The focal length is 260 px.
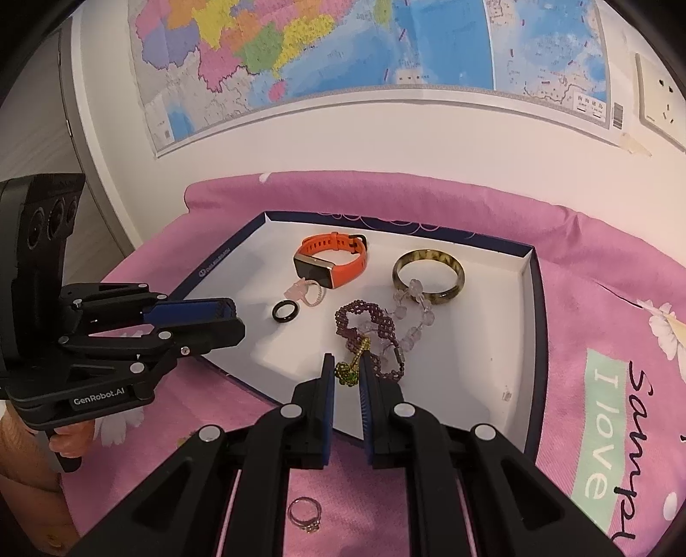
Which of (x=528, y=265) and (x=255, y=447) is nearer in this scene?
(x=255, y=447)

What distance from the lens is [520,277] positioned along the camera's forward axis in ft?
0.651

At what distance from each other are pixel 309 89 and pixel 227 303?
293mm

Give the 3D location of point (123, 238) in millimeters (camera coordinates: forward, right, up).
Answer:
(1007, -1185, 315)

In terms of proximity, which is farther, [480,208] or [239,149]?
[239,149]

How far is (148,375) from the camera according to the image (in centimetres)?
8.7

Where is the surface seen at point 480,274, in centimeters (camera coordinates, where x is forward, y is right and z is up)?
(20.9, 11.9, 2.0)

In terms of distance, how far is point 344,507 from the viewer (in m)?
0.108

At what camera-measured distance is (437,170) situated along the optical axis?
0.269m

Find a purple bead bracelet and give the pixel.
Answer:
(376, 326)

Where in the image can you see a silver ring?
(305, 514)

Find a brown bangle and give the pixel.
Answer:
[429, 272]

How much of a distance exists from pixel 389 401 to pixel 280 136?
0.390m

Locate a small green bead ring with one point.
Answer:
(348, 372)

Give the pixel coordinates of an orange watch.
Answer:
(332, 259)

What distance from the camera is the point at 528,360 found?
141 mm

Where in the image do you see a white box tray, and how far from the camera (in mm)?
(493,343), 163 mm

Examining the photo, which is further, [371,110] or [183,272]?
[183,272]

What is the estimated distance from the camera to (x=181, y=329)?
0.397 ft

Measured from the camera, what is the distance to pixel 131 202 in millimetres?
841

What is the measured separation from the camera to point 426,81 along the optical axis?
198mm

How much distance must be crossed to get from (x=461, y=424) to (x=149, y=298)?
0.682ft

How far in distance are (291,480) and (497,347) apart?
0.159m
